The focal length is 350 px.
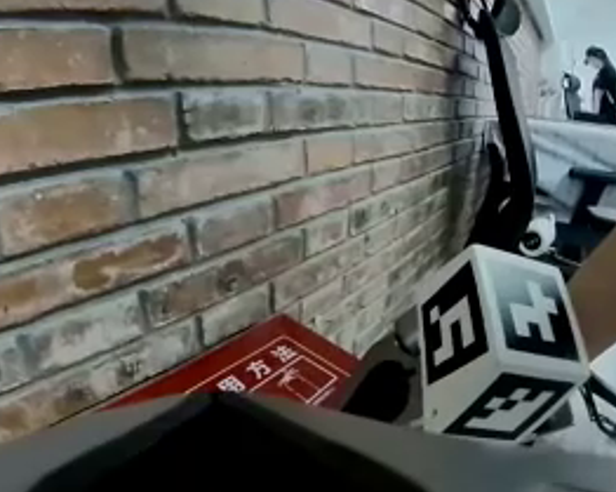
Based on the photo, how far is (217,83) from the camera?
31.8cm

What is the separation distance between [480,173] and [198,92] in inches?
49.22

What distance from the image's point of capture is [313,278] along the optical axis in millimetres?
545

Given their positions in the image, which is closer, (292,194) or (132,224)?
(132,224)

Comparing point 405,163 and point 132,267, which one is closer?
point 132,267

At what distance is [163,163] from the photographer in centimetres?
29.4

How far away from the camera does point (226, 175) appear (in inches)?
14.09

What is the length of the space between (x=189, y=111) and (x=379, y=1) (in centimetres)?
42.6

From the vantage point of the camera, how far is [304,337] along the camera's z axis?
42.5 cm

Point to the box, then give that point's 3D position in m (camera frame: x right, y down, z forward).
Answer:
(255, 370), at (-0.051, 0.131, 0.360)

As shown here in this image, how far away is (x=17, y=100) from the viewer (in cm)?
17.9

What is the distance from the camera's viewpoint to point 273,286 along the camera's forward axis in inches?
18.53

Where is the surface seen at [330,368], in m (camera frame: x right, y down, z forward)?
(0.027, 0.131, 0.383)

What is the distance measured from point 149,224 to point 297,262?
24.2cm

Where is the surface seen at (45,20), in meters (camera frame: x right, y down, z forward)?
(-0.178, -0.166, 0.178)

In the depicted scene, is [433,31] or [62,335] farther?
[433,31]

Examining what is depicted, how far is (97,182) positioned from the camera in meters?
0.246

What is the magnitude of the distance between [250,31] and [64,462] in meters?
0.389
